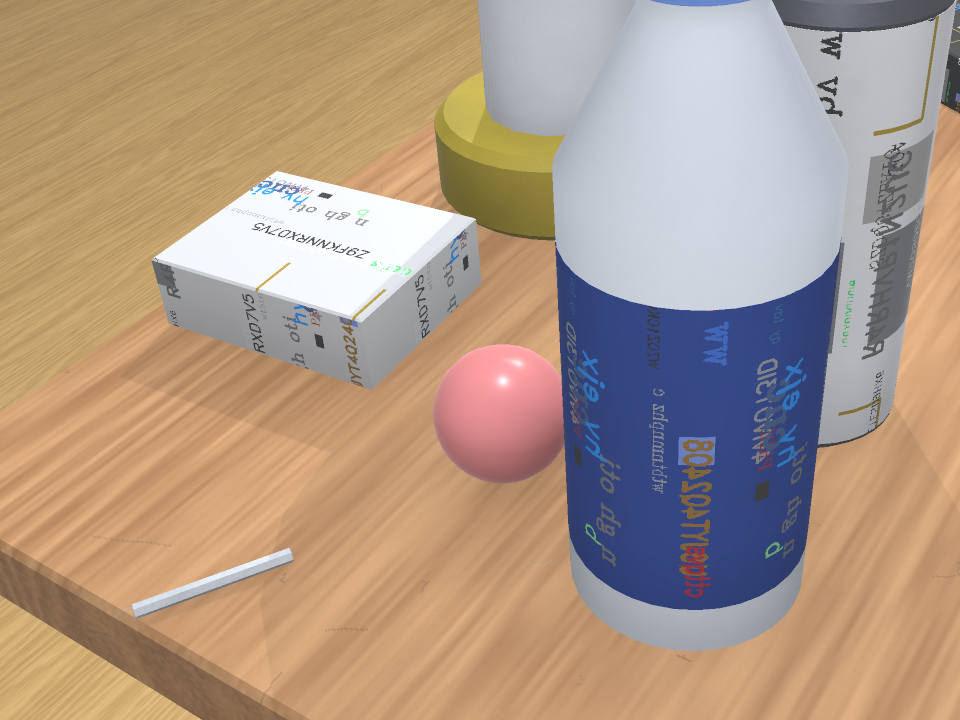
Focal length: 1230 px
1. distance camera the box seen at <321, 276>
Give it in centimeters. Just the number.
40.5
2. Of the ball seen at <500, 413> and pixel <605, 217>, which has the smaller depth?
pixel <605, 217>
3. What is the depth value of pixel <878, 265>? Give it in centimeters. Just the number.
32.1
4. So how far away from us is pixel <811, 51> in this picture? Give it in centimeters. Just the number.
28.7
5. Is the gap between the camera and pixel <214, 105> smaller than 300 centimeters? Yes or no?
yes
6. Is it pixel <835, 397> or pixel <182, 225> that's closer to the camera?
pixel <835, 397>
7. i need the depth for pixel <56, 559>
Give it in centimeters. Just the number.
34.8
